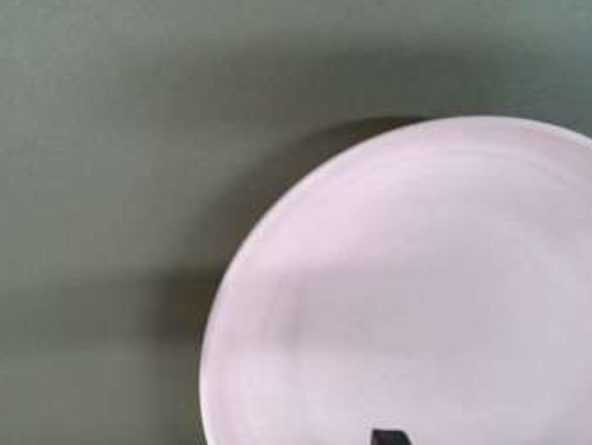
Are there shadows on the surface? Yes, there are.
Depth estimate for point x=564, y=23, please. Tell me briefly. It's about 0.273 m away.
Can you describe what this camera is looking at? A round, pale pink plate sits on a plain grey-green surface, with part of it cut off by the edges of the photo. Soft shadows fall on the surface beside it, and a small dark tip pokes in at the bottom edge.
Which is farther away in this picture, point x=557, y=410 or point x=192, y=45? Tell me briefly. Point x=557, y=410, by depth.
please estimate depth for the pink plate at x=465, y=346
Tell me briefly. 0.293 m, roughly.
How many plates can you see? Just one.
